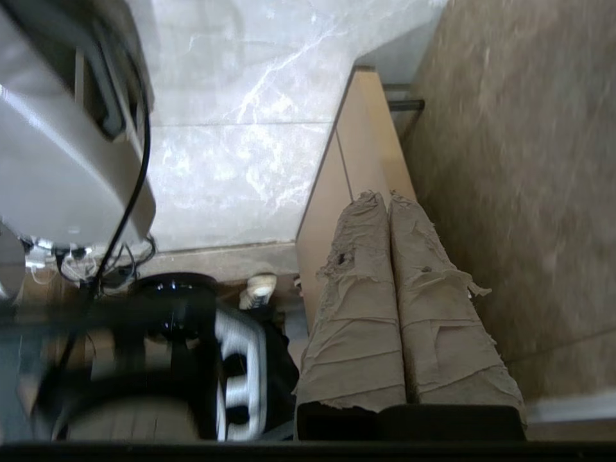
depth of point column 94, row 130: 48.9 cm
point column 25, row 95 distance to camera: 41.0 cm
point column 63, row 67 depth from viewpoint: 42.4 cm
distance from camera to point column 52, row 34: 39.7 cm
